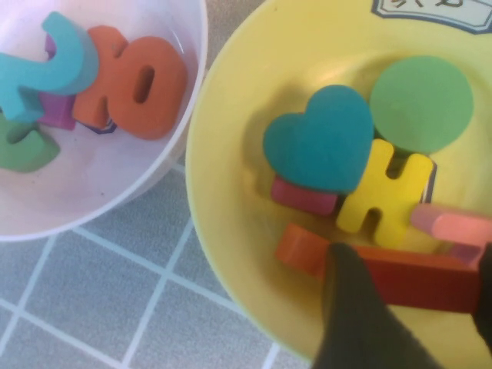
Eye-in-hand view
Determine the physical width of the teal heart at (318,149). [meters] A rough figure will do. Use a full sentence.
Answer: A grasp on the teal heart at (318,149) requires a jaw opening of about 0.03 meters.
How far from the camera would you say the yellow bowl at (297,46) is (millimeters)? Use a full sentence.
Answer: From the lens, the yellow bowl at (297,46) is about 157 millimeters away.
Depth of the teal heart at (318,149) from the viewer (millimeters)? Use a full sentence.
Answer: The depth of the teal heart at (318,149) is 151 millimeters.
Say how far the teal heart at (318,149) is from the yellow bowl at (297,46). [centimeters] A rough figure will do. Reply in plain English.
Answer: Straight-line distance, the teal heart at (318,149) to the yellow bowl at (297,46): 4 centimeters.
